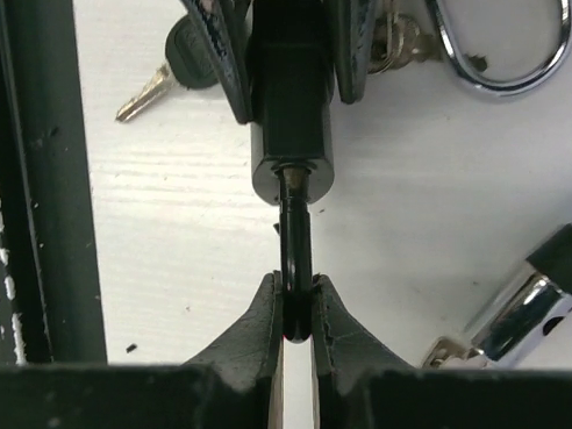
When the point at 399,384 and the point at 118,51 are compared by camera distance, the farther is the point at 118,51.
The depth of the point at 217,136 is 8 inches.
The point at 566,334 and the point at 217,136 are 7 inches apart.
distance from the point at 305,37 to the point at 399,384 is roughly 4 inches
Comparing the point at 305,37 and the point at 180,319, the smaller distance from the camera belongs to the point at 305,37.
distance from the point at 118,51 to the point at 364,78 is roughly 5 inches
